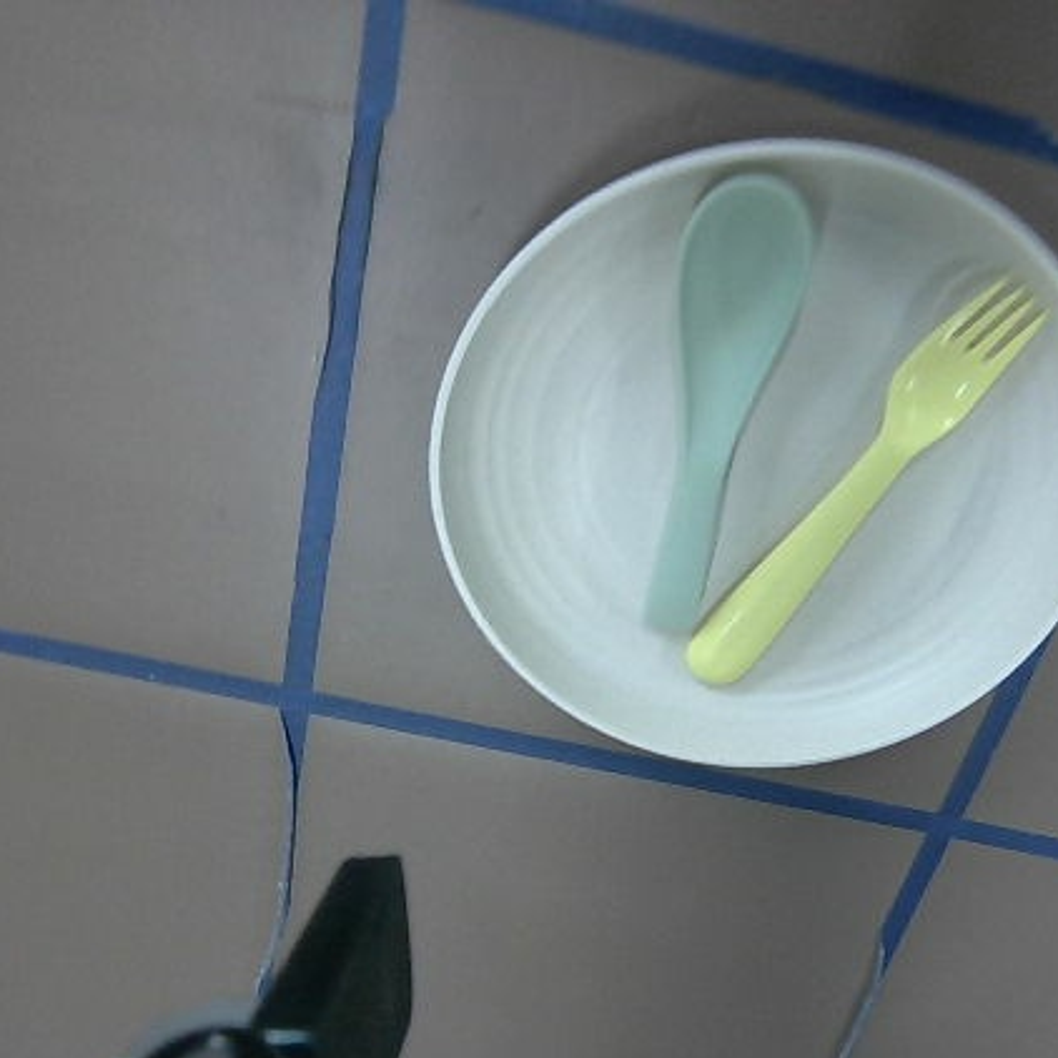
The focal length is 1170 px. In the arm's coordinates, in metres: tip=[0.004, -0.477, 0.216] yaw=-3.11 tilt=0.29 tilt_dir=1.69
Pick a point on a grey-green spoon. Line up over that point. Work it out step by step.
Grey-green spoon: pixel (713, 377)
Going straight down, the gripper lands at: (703, 385)
Offset right in the image ≈ 0.003 m
Offset up in the image ≈ 0.003 m
Image right, in the arm's axes = (cos(yaw), sin(yaw)) = (cos(-3.11), sin(-3.11)) = (-1.000, -0.032)
Image up, in the arm's axes = (-sin(yaw), cos(yaw)) = (0.032, -1.000)
Move = offset right × image right + offset up × image up = 0.003 × (-1.000, -0.032) + 0.003 × (0.032, -1.000) = (-0.003, -0.003) m
New position = tip + move = (0.004, -0.477) + (-0.003, -0.003) = (0.001, -0.480) m
Distance to move = √((-0.003)² + (-0.003)²) = 0.004 m
Lined up to begin with (within 0.02 m)? 0.004 < 0.02, so yes
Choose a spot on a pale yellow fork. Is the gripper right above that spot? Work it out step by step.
Pale yellow fork: pixel (866, 477)
Going straight down, the gripper lands at: (703, 385)
Offset right in the image ≈ 0.049 m
Offset up in the image ≈ -0.028 m
Image right, in the arm's axes = (cos(yaw), sin(yaw)) = (cos(-3.11), sin(-3.11)) = (-1.000, -0.032)
Image up, in the arm's axes = (-sin(yaw), cos(yaw)) = (0.032, -1.000)
Move = offset right × image right + offset up × image up = 0.049 × (-1.000, -0.032) + (-0.028) × (0.032, -1.000) = (-0.050, 0.026) m
New position = tip + move = (0.004, -0.477) + (-0.050, 0.026) = (-0.046, -0.451) m
Distance to move = √((-0.050)² + 0.026²) = 0.056 m
Lined up (within 0.02 m)? 0.056 ≥ 0.02, so no
